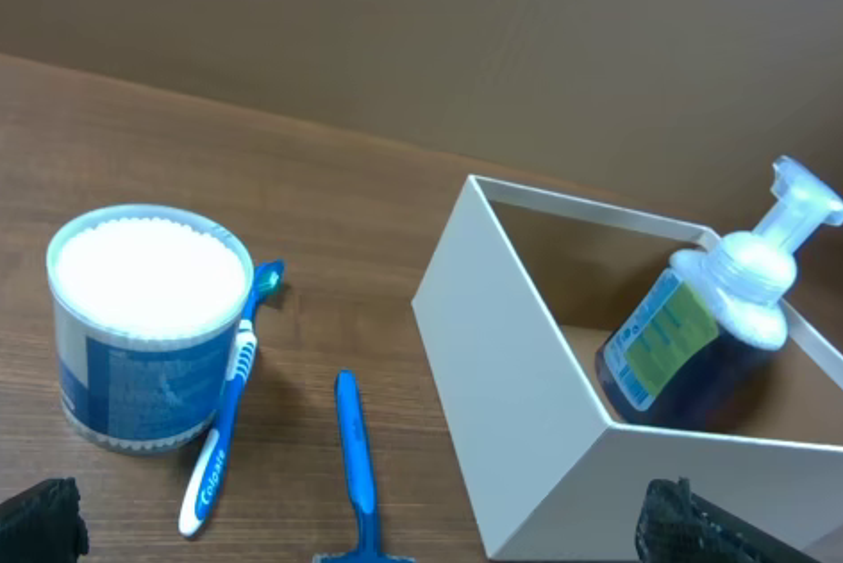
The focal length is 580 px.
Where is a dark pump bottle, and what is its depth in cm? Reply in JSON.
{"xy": [702, 331], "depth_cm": 31.7}
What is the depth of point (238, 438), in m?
0.277
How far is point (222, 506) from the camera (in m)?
0.249
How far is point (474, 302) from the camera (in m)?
0.311
